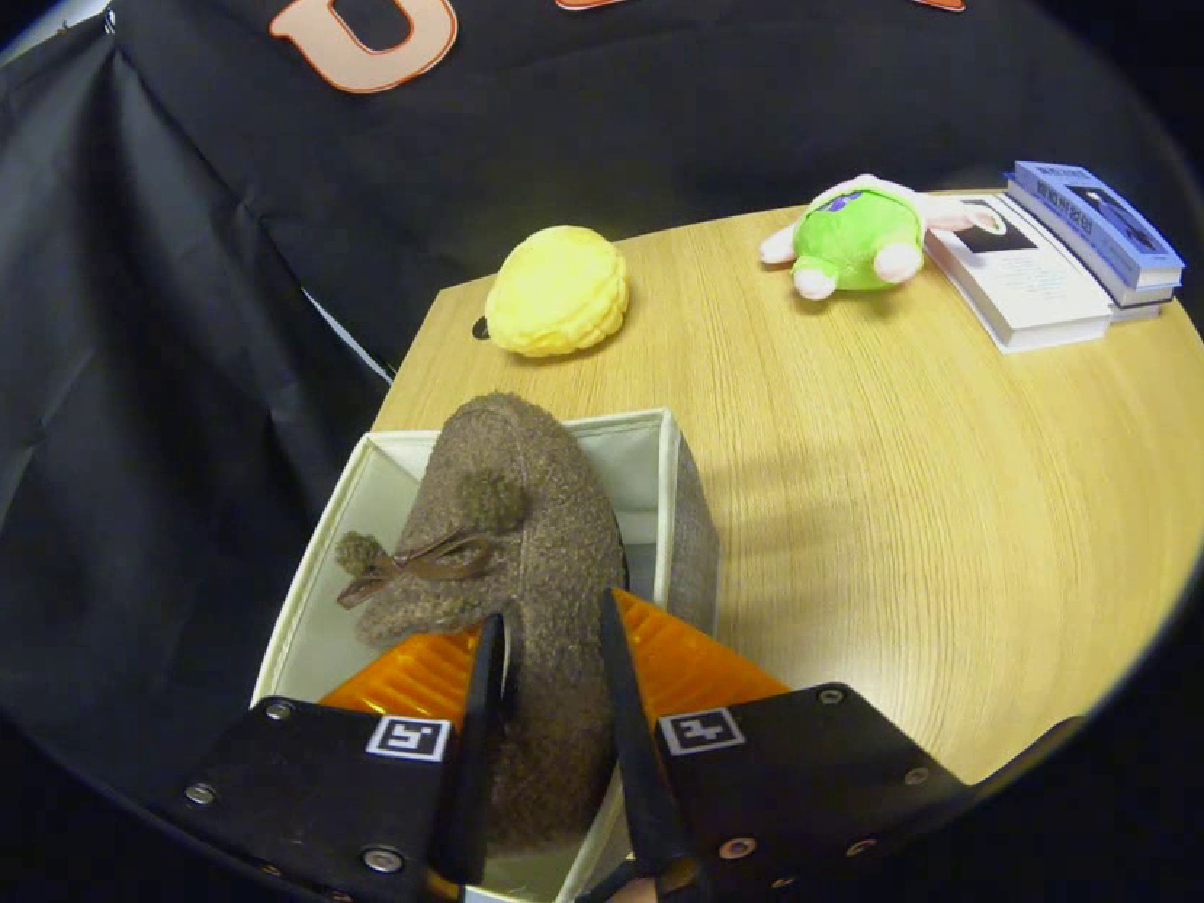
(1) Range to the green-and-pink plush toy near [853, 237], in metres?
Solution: 0.330 m.
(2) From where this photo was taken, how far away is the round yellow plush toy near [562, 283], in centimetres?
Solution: 45.8 cm.
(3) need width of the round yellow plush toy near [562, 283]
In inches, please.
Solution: 5.6 in.
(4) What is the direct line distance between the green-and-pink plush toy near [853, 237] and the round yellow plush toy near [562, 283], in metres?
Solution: 0.284 m.
